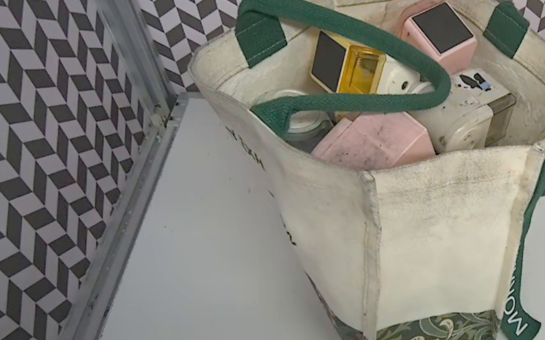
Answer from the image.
Operator: Estimate the depth separation of point column 38, row 21 relative to point column 491, row 264.
Robot: 247 mm.
Operator: Estimate the depth separation of point column 164, row 300 relative to point column 337, row 269.
Robot: 193 mm.
Operator: How far from the camera would you say point column 240, row 90 is?
Robot: 388 mm.
Operator: what depth is point column 439, row 118 at
Robot: 344 mm.
Operator: Measure point column 439, row 118 to point column 164, row 300, straight line.
Robot: 325 mm.
Operator: how far away is point column 38, row 21 from point column 240, row 90
Robot: 269 mm.
Operator: distance camera point column 251, row 79
Robot: 392 mm.
